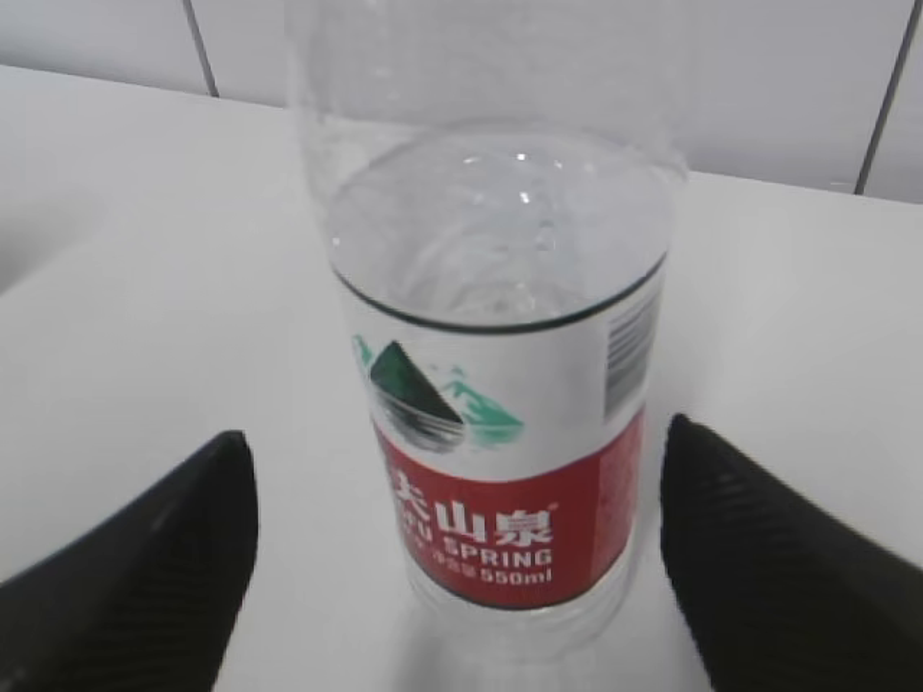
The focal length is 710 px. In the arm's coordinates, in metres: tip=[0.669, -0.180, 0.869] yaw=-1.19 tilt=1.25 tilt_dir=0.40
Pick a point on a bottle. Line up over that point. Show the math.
Bottle: pixel (495, 169)
Going straight down, the gripper lands at: (476, 690)
Gap right in the picture ≈ 0.019 m
Gap up in the picture ≈ 0.271 m
Picture right, in the arm's axes = (cos(yaw), sin(yaw)) = (cos(-1.19), sin(-1.19)) = (0.372, -0.928)
Picture up, in the arm's axes = (-sin(yaw), cos(yaw)) = (0.928, 0.372)
Move = gap right × picture right + gap up × picture up = 0.019 × (0.372, -0.928) + 0.271 × (0.928, 0.372) = (0.259, 0.083) m
Goal = tip + move = (0.669, -0.180) + (0.259, 0.083) = (0.928, -0.097) m
Distance to move = √(0.259² + 0.083²) = 0.272 m
Lined up before the move (within 0.02 m)? 0.272 ≥ 0.02, so no
